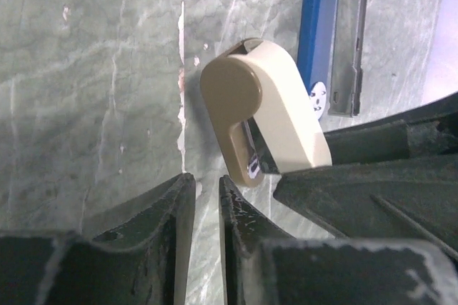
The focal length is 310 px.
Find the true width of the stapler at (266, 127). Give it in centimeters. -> 4.0 centimeters
